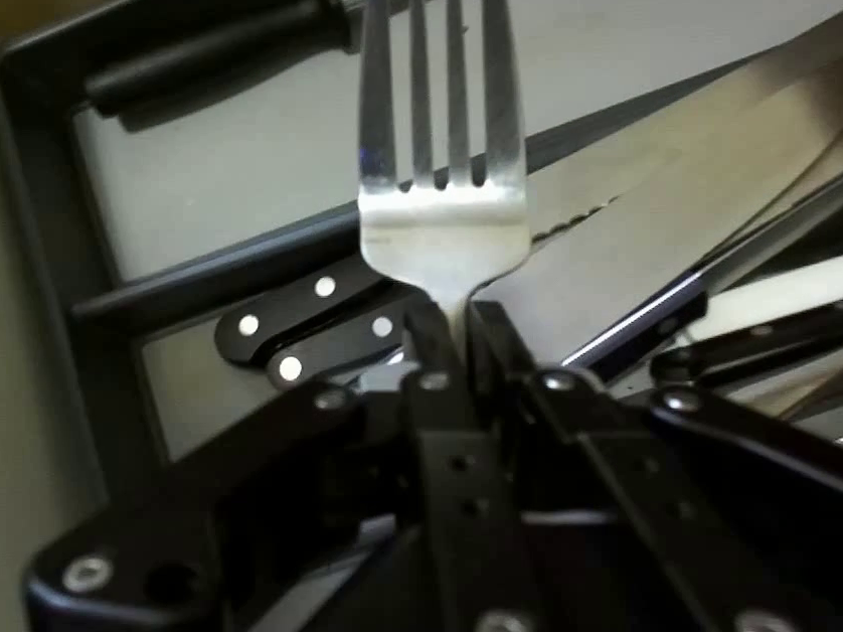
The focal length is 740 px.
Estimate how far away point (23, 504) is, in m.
0.242
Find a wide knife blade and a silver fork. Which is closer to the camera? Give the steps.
Wide knife blade: at (605, 268), depth ≈ 26.6 cm
Silver fork: at (444, 232), depth ≈ 15.8 cm
Compare the depths: 15.8 < 26.6
Closer: silver fork
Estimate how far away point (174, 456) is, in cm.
29.5
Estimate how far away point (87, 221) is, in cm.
31.0
